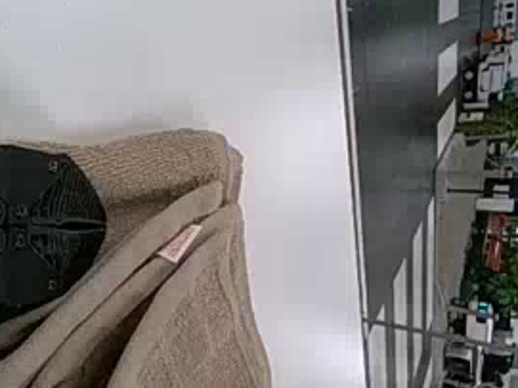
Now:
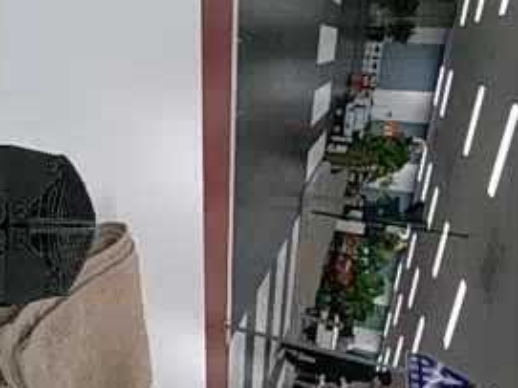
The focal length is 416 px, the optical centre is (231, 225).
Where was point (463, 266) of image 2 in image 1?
out of view
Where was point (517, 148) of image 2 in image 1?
out of view
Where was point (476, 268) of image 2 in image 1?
out of view
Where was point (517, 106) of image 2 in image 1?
out of view
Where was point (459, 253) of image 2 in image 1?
out of view
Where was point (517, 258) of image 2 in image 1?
out of view
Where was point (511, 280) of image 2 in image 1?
out of view
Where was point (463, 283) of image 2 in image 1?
out of view
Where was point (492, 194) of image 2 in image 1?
out of view
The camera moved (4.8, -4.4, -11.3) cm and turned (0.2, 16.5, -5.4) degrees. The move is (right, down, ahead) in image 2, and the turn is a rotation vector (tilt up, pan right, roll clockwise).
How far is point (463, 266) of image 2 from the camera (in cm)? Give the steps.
Match in image 1: out of view, so can't triangulate
Estimated depth ≈ 669.3 cm
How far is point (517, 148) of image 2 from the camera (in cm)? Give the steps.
Match in image 1: out of view, so can't triangulate
Estimated depth ≈ 516.0 cm
